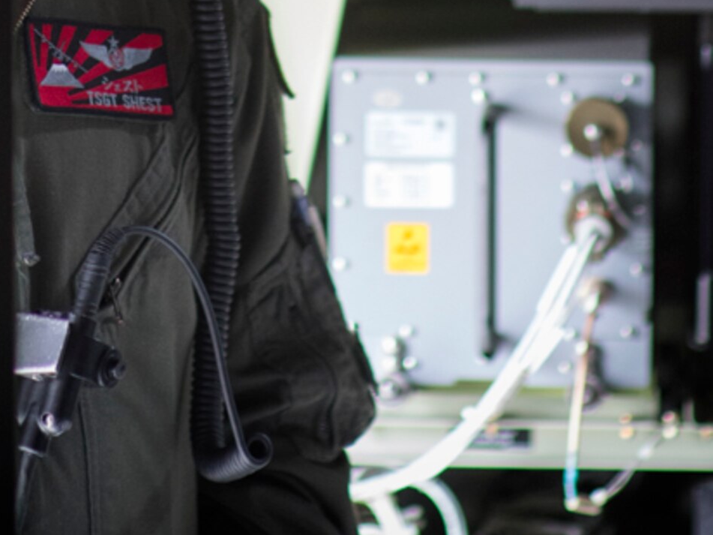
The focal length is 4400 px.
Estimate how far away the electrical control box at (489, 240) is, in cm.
304.2
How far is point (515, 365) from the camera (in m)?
3.015
